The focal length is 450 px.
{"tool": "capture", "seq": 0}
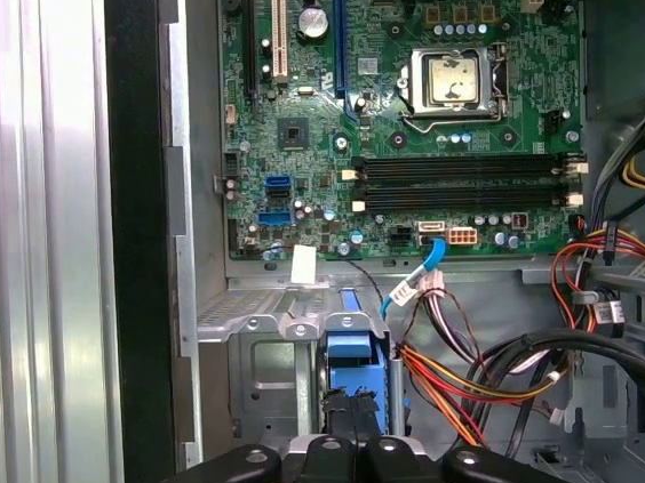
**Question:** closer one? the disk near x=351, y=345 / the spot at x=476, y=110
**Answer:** the disk near x=351, y=345

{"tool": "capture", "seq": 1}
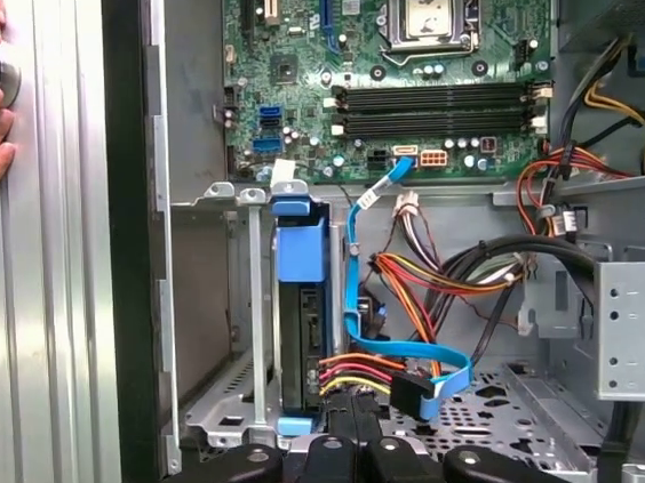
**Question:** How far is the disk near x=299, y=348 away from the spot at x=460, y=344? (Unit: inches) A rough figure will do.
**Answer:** 7 in

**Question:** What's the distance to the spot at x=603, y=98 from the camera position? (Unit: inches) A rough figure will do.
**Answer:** 11 in

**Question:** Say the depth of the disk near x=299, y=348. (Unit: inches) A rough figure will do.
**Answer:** 9 in

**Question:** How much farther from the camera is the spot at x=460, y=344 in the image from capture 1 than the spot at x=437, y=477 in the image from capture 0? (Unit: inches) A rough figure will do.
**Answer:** 11 in

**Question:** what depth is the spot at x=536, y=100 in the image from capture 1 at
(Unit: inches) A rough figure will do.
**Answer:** 13 in

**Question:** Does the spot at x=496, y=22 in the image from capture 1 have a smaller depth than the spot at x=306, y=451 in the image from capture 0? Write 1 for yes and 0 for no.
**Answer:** 0

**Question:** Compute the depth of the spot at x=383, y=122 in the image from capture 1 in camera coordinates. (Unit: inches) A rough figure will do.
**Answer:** 13 in

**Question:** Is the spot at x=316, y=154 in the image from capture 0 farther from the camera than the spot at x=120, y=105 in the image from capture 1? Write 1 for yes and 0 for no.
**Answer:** 1

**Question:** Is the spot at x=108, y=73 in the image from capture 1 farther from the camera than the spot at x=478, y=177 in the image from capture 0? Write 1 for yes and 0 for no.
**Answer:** 0

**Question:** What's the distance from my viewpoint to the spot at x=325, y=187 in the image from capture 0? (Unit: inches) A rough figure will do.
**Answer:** 12 in

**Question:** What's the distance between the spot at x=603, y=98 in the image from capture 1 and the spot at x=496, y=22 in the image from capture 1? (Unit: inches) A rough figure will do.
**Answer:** 4 in

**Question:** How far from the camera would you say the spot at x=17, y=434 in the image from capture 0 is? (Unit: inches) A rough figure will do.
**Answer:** 13 in

